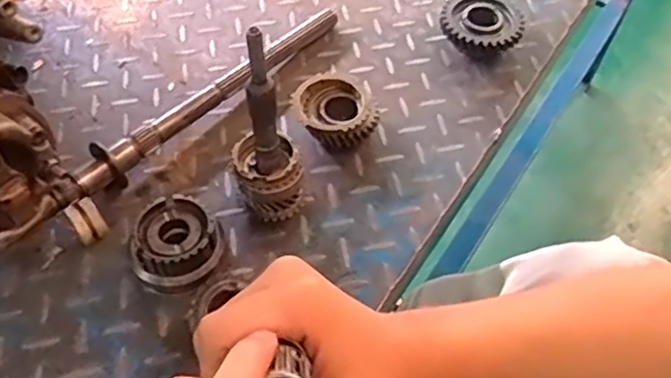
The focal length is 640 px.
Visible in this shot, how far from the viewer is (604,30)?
1277 millimetres

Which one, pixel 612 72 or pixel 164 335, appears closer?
pixel 164 335

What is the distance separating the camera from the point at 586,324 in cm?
33.7

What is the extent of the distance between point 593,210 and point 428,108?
93.6 cm

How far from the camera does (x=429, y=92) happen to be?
23.50 inches

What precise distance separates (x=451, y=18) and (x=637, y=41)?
115.9 cm

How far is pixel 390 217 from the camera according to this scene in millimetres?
515

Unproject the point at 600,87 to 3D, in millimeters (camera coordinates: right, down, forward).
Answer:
(626, -240, 1508)

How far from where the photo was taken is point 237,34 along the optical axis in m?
0.63

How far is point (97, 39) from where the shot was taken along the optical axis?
626mm

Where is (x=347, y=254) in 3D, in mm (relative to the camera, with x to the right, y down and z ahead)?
(9, 51, 495)

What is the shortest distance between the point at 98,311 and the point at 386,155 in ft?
0.86

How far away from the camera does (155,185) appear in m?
0.53

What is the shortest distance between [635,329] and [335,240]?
9.13 inches

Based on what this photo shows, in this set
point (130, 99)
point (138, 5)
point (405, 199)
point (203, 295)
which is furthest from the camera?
point (138, 5)

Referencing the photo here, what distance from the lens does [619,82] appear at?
153.0 centimetres

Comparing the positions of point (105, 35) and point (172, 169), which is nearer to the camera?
point (172, 169)

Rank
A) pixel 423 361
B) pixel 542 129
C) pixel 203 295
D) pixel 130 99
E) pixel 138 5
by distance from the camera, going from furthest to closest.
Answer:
pixel 542 129 > pixel 138 5 > pixel 130 99 > pixel 203 295 > pixel 423 361

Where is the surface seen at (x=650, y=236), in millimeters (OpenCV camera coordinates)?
(632, 95, 1285)

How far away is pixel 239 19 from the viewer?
2.130 feet

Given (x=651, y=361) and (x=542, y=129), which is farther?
(x=542, y=129)

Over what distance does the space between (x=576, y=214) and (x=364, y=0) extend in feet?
2.94

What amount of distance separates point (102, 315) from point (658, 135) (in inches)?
53.23
